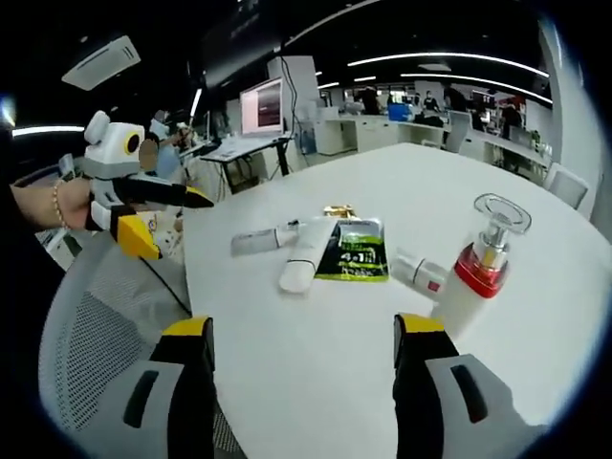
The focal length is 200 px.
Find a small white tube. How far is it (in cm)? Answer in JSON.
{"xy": [302, 263], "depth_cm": 27.2}
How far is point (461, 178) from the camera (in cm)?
50.8
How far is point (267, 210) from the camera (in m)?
0.49
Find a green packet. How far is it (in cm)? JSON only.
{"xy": [356, 253], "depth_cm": 30.7}
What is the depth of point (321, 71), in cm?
437.9
